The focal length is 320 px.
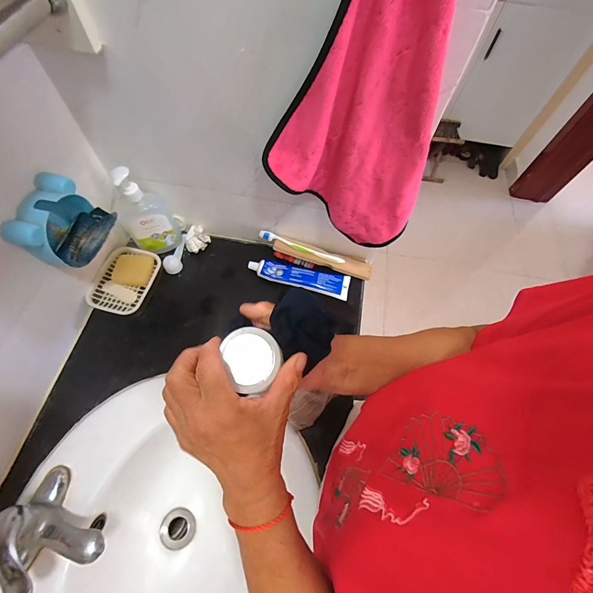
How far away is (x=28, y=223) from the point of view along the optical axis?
1.373ft

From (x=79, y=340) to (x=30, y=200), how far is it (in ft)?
0.87

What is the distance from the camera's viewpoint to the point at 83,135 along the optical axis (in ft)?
1.70

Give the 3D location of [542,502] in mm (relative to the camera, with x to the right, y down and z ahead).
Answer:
(132, 111, 170)

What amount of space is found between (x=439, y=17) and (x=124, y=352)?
64.2cm

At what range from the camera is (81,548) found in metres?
0.40

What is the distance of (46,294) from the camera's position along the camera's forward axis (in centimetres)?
52.1

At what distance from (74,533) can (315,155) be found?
585 mm

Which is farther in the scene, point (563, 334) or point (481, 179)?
point (481, 179)

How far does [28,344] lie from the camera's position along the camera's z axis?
1.634ft

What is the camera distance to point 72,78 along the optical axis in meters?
0.43

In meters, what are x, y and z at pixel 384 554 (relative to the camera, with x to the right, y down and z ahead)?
(0.059, 0.171, 0.210)

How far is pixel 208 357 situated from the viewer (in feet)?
0.84

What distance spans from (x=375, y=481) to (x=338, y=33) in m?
0.42

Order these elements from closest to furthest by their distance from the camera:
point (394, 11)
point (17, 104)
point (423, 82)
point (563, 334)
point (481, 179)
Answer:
point (563, 334) → point (394, 11) → point (423, 82) → point (17, 104) → point (481, 179)

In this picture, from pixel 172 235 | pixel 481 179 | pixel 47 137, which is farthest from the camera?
pixel 481 179

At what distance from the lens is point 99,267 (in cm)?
61.9

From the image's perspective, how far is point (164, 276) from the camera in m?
0.64

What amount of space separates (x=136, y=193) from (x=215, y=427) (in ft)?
1.56

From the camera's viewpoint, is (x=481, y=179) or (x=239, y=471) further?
(x=481, y=179)

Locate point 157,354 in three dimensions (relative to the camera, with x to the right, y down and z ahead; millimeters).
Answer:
(-256, 107, 581)

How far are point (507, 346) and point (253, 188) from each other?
452mm

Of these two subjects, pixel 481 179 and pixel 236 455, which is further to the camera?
pixel 481 179
